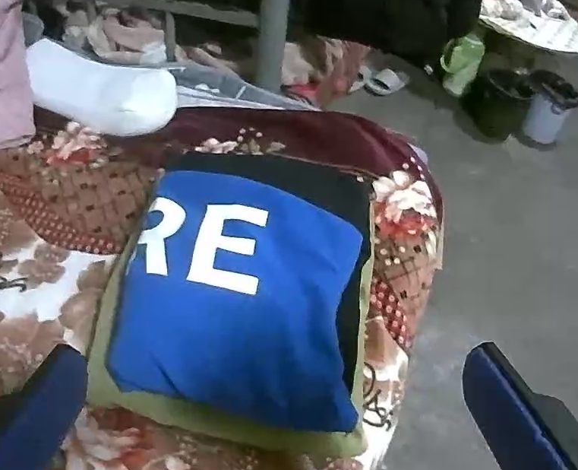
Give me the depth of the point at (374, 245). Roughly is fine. 0.66 m.
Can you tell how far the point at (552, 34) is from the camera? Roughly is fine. 1.83 m.
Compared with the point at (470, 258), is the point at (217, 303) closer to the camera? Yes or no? Yes.
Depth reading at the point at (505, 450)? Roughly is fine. 0.09 m.
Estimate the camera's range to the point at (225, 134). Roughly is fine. 0.78 m.
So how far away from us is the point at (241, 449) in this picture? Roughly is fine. 0.48 m.
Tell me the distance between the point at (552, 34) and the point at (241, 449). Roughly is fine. 2.23 m.
